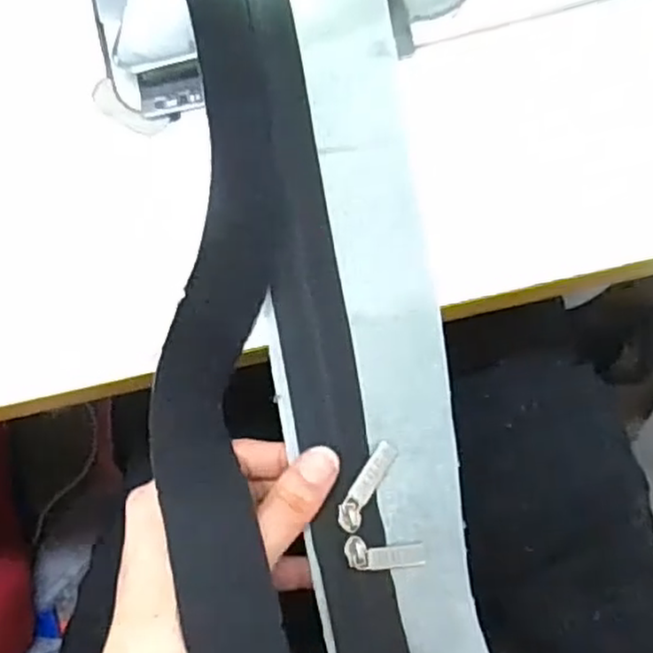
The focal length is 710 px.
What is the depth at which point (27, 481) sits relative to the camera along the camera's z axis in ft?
3.166

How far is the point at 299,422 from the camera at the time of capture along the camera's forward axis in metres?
0.306

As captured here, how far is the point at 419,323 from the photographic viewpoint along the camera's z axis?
0.321 meters

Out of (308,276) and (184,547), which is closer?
(184,547)

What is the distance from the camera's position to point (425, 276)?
0.324 m

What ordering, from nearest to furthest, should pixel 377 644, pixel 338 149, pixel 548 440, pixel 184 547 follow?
pixel 184 547 < pixel 377 644 < pixel 338 149 < pixel 548 440

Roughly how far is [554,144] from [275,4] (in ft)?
0.471

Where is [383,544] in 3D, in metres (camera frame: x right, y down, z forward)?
(0.025, 0.095, 0.306)

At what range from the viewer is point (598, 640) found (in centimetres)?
41.8

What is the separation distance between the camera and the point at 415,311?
12.64 inches

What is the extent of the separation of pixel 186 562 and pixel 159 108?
0.210 metres

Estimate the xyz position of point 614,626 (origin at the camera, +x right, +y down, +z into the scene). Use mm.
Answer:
(170, 178, 423)

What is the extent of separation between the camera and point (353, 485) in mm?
304

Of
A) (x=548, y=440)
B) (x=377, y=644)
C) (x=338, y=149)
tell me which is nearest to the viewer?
(x=377, y=644)

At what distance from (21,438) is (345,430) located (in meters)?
0.811

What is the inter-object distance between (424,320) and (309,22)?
5.83 inches

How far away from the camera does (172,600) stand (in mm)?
250

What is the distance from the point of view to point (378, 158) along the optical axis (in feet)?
1.099

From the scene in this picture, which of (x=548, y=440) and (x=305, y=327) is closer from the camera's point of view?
(x=305, y=327)

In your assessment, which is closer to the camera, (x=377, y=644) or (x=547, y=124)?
(x=377, y=644)

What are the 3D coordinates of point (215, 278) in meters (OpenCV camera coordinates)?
(-0.046, -0.019, 0.293)

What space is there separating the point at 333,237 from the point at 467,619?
0.181 metres

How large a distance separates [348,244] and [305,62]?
8.8 centimetres
